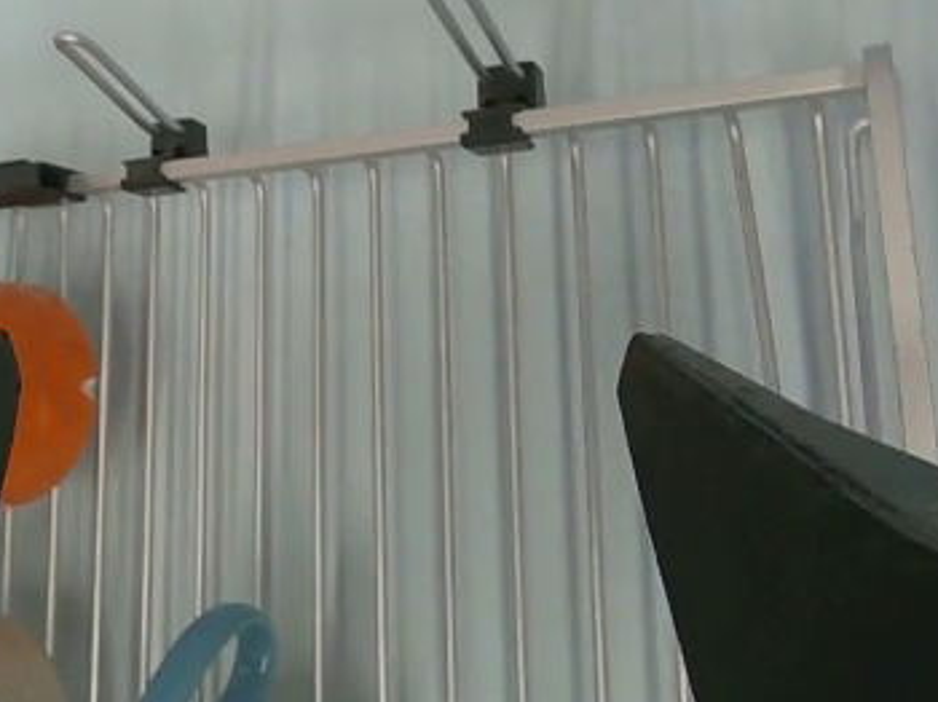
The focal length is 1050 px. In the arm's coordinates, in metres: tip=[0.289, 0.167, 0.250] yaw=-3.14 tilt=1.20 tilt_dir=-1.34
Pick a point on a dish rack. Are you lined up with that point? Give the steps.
Dish rack: pixel (357, 338)
Where the gripper would land if it went straight down: (671, 440)
Offset right in the picture ≈ -0.113 m
Offset up in the picture ≈ 0.041 m
Picture right, in the arm's axes = (cos(yaw), sin(yaw)) = (cos(-3.14), sin(-3.14)) = (-1.000, -0.002)
Picture up, in the arm's axes = (-sin(yaw), cos(yaw)) = (0.002, -1.000)
Move = offset right × picture right + offset up × picture up = -0.113 × (-1.000, -0.002) + 0.041 × (0.002, -1.000) = (0.113, -0.041) m
Goal = tip + move = (0.289, 0.167) + (0.113, -0.041) = (0.402, 0.126) m
Length of the move = √(0.113² + (-0.041)²) = 0.120 m
Lined up (within 0.02 m)? 0.120 ≥ 0.02, so no
